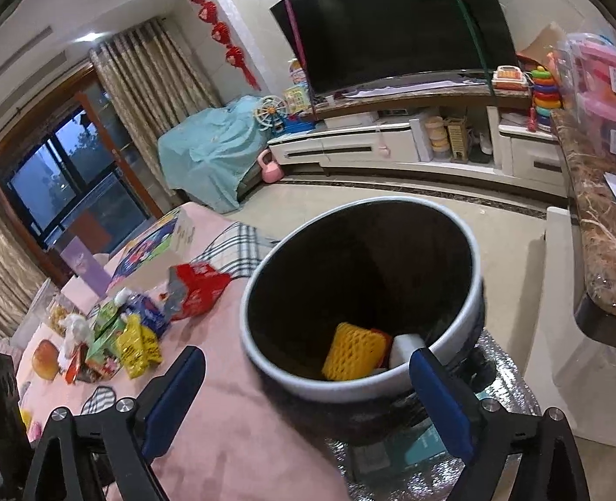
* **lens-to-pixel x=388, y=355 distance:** 11 inches
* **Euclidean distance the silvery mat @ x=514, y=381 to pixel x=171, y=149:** 101 inches
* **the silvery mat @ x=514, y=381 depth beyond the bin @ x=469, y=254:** 5 inches
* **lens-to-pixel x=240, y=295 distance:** 11 inches
